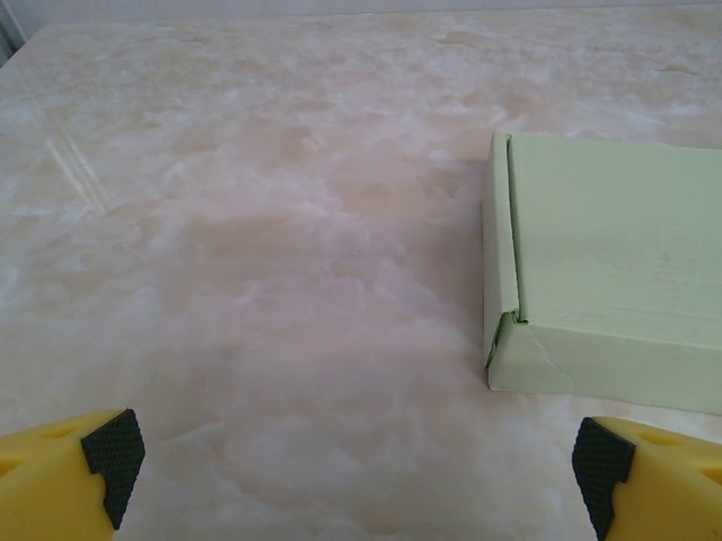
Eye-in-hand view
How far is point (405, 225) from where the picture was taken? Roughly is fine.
~9 in

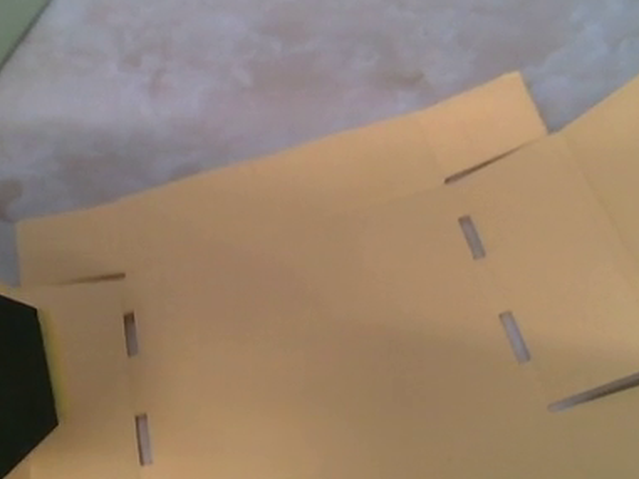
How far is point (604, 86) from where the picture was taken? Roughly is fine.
~12 in

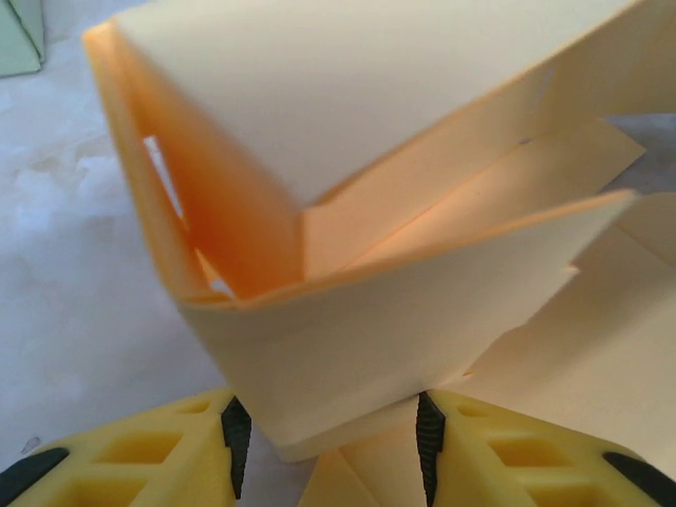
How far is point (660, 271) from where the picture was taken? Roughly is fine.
~6 in

